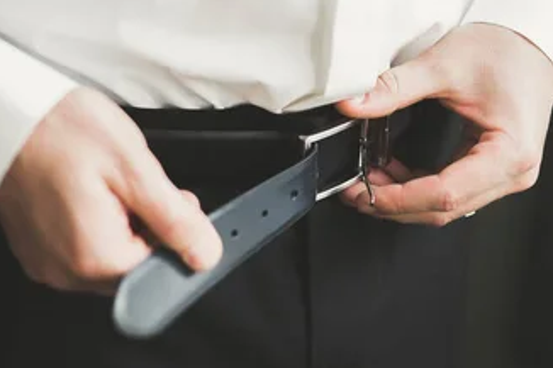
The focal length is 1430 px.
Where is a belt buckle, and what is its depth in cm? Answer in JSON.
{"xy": [365, 151], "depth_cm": 60.8}
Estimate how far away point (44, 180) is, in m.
0.51
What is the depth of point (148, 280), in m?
0.50
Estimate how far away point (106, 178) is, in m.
0.51
